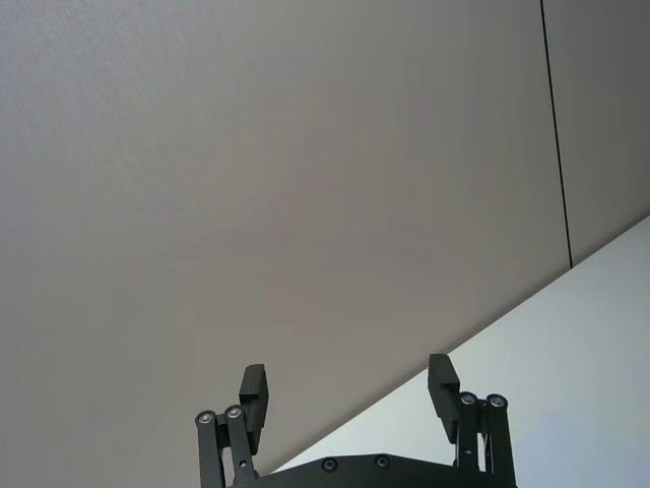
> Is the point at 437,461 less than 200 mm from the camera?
No
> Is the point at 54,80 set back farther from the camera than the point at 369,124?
No
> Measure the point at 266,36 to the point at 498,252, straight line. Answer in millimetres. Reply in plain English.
It comes to 391 mm.
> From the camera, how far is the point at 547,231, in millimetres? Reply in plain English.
583 mm from the camera.
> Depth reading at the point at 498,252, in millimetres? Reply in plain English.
Maybe 532 mm.
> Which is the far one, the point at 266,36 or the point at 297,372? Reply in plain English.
The point at 297,372, I'd say.
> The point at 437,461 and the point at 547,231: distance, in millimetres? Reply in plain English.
Approximately 410 mm.
